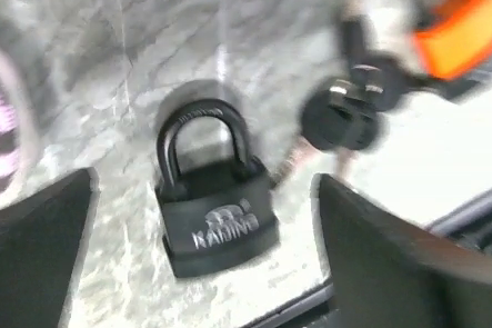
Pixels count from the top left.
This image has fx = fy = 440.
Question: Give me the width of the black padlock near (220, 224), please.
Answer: 0.052 m.

